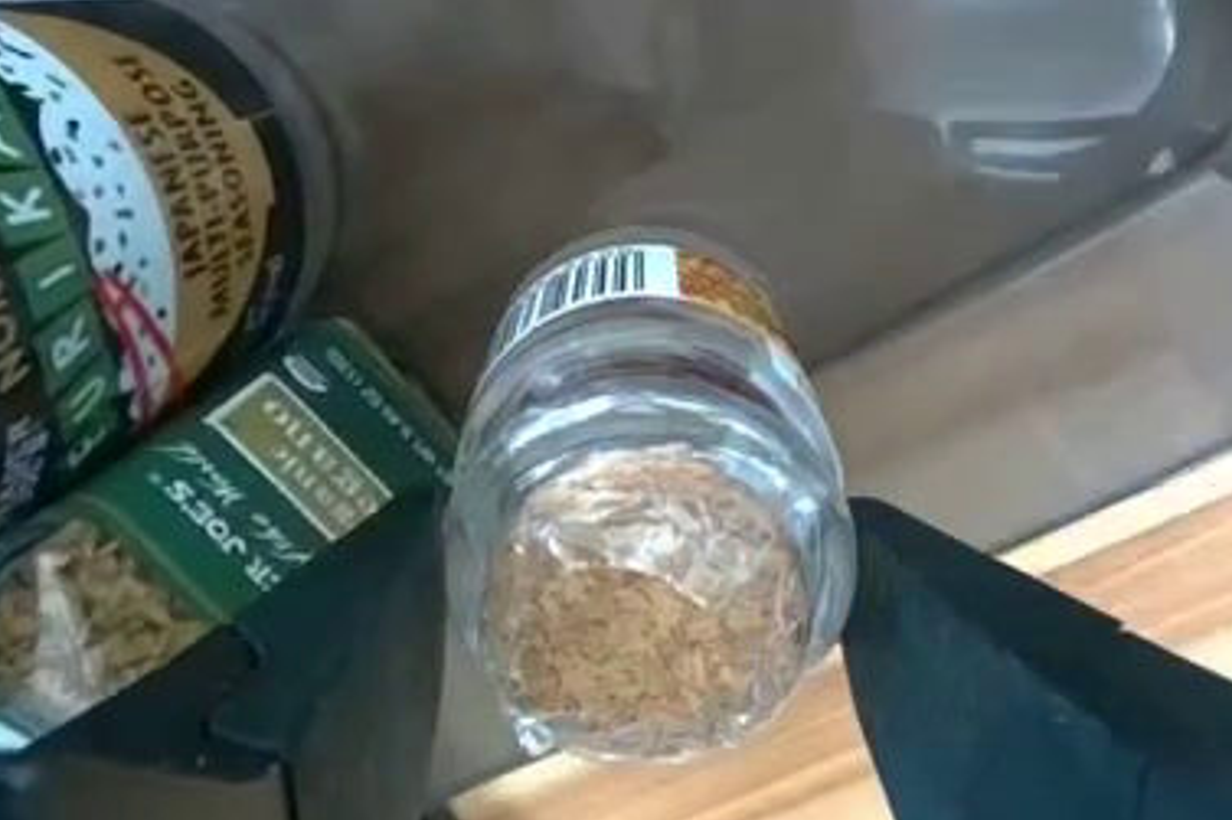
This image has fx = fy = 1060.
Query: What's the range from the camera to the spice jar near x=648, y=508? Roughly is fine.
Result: 0.09 m
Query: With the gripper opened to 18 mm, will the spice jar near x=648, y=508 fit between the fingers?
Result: no
